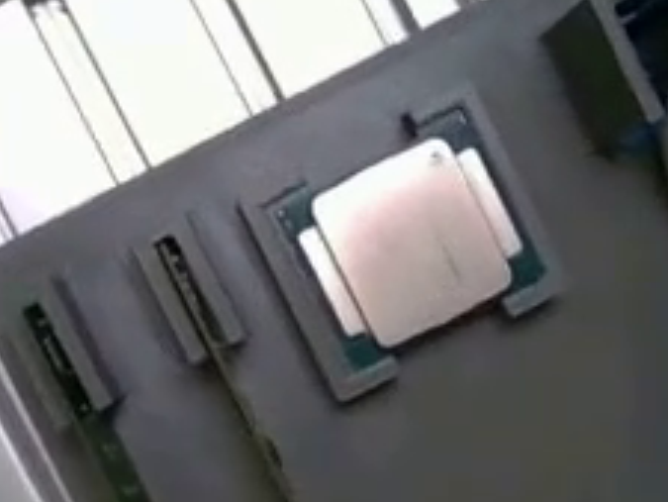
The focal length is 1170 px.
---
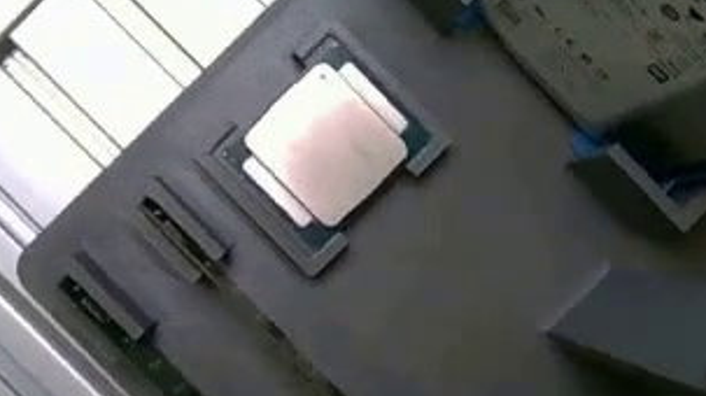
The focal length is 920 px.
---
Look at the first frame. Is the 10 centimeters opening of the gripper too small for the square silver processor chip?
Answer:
No.
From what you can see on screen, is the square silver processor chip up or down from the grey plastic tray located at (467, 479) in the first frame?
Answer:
up
